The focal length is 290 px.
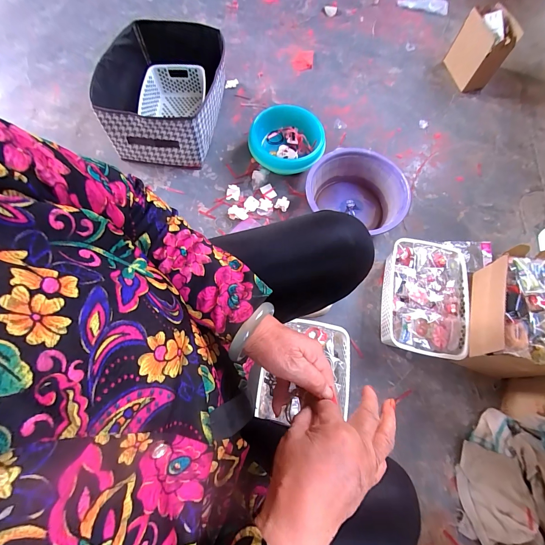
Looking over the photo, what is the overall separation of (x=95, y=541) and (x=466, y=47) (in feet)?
4.94

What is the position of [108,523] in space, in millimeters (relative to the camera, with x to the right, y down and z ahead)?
(-89, 137, 157)

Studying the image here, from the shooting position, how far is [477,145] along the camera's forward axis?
102.3 cm

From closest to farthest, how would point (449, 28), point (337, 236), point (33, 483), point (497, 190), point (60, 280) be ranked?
point (33, 483) < point (60, 280) < point (337, 236) < point (497, 190) < point (449, 28)

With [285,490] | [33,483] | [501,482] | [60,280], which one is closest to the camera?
[33,483]

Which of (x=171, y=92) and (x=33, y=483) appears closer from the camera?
(x=33, y=483)

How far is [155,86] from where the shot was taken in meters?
1.07

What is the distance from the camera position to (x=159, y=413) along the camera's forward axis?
0.649 feet

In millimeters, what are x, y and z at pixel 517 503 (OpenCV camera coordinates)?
(520, 490, 612)

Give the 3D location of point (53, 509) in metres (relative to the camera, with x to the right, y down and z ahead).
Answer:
(-0.104, 0.113, 0.137)

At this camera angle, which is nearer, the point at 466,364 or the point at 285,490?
the point at 285,490

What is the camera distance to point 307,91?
3.585ft

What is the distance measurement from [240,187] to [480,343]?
77.6cm

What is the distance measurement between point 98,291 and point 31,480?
0.10 meters

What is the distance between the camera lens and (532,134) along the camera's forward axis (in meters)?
1.06

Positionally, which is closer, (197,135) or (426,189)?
(197,135)

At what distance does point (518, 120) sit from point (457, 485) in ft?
4.03

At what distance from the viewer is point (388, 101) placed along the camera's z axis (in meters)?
1.06

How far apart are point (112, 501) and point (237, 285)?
20.3 cm

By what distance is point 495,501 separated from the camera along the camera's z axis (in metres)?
0.64

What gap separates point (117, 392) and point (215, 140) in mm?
967

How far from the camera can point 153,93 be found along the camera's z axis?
3.576ft

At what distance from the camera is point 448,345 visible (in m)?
0.70
